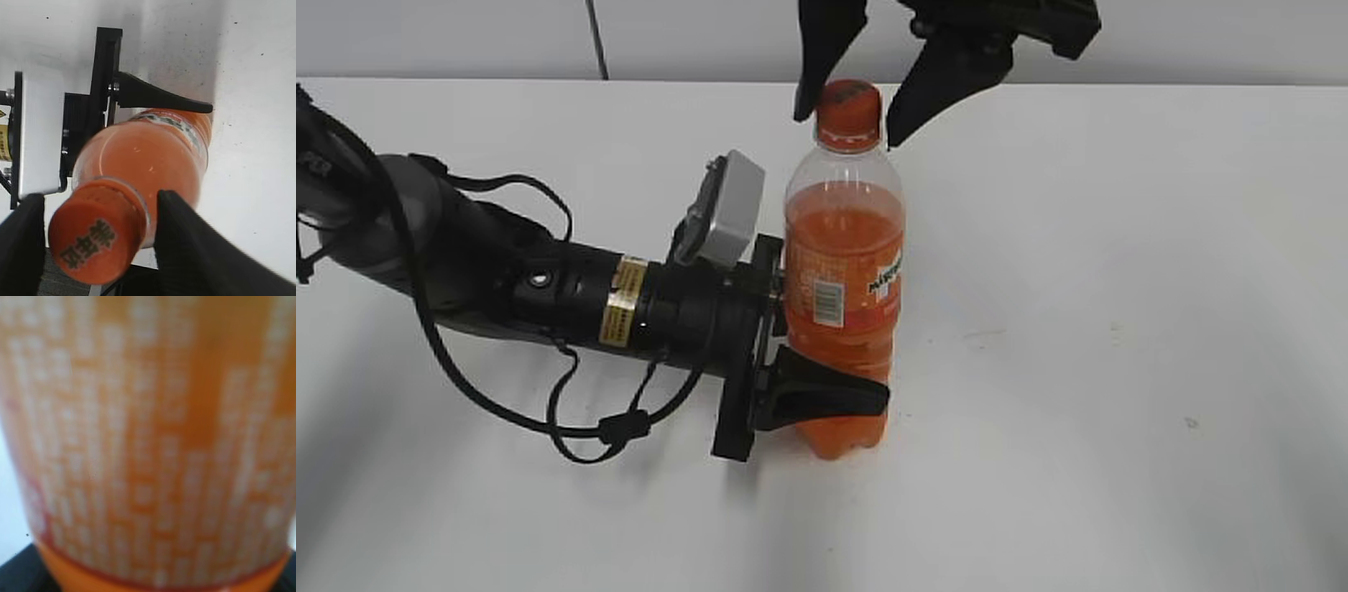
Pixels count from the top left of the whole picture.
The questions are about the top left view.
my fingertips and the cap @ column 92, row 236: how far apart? Around 0.7 in, I'd say.
